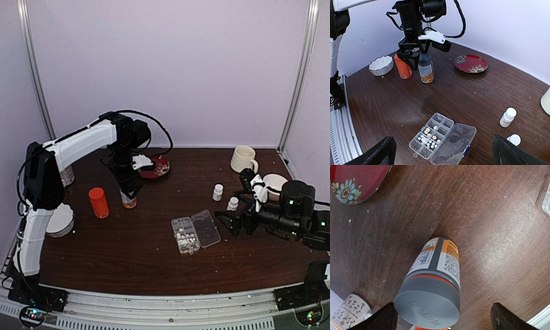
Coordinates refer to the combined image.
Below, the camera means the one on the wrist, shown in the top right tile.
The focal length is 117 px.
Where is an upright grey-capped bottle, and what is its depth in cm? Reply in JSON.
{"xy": [426, 69], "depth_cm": 41.0}
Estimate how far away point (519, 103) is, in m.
0.346
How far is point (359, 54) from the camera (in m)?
0.598
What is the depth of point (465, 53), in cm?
62.2
